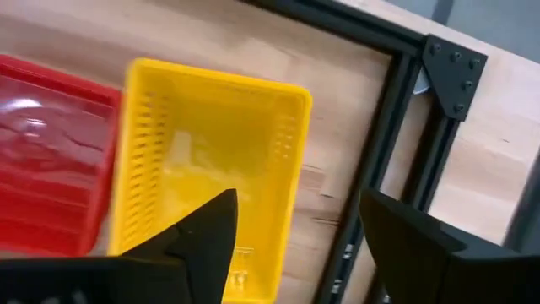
<question>How far is the yellow basket at [211, 143] from me, looking through this camera?</question>
<answer>approx. 0.237 m</answer>
<question>Determine the distance from the point at [96, 111] to the yellow basket at [211, 143].</question>
<answer>approx. 0.099 m</answer>
<question>How far does the camera sit from the point at [96, 111]?</question>
<answer>approx. 0.228 m</answer>
<question>Can you tell me whether the point at [390, 218] or the red basket at [51, 152] is closer to the camera?</question>
<answer>the point at [390, 218]</answer>
<question>Report the depth value at the point at [445, 13].</question>
<answer>approx. 0.248 m</answer>
<question>Report the depth value at the point at [326, 282].</question>
<answer>approx. 0.261 m</answer>
<question>Compute the depth of the point at [409, 56] in camera coordinates.</question>
<answer>approx. 0.243 m</answer>
<question>Using depth, how far is the point at [390, 218] from the red basket at [51, 152]?</question>
<answer>approx. 0.269 m</answer>
